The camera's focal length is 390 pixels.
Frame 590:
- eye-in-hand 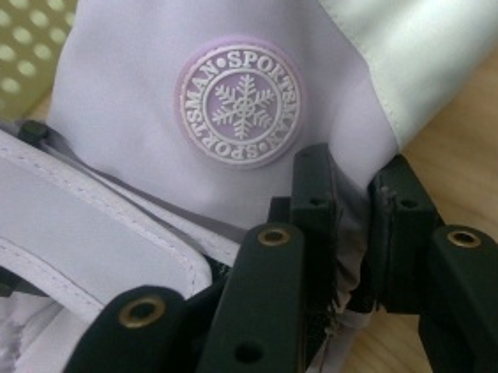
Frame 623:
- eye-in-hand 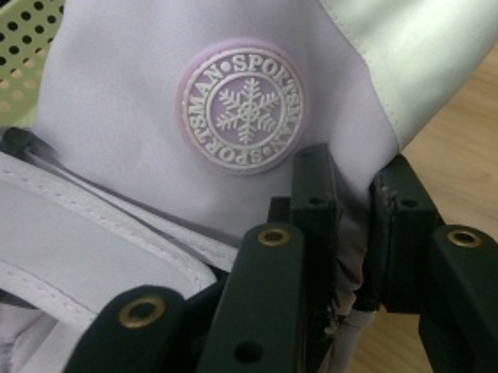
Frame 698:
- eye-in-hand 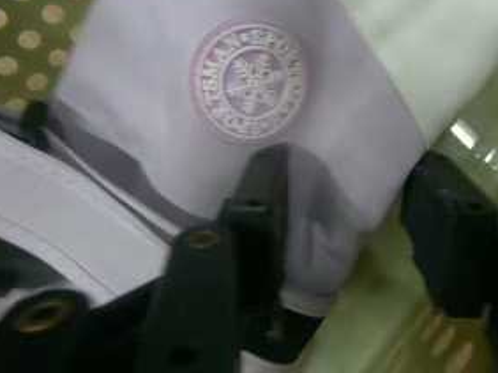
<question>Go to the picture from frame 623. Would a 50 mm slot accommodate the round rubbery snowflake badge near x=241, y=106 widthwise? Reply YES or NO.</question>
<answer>YES</answer>
